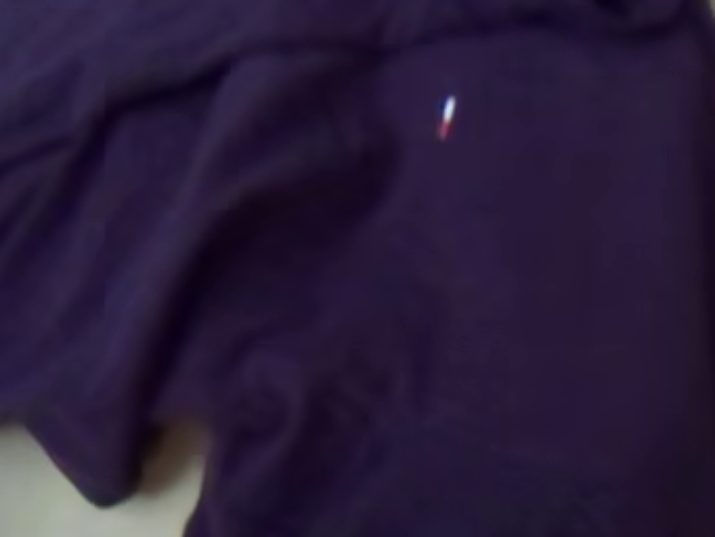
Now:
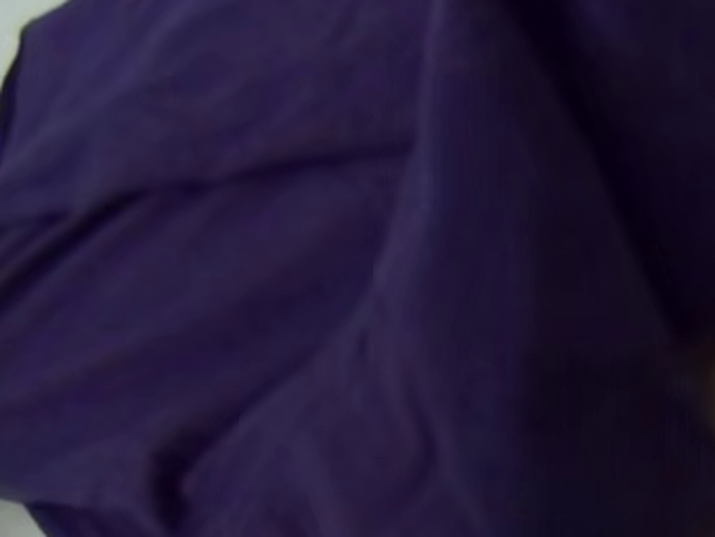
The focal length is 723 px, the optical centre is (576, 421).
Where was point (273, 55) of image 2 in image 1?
[226, 14]
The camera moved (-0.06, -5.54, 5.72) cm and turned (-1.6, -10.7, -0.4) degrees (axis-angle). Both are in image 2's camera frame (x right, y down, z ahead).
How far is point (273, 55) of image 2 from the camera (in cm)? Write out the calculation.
Match in image 1: (226, 14)
Lens distortion: too large to triangulate
Estimated depth ~ 18.0 cm
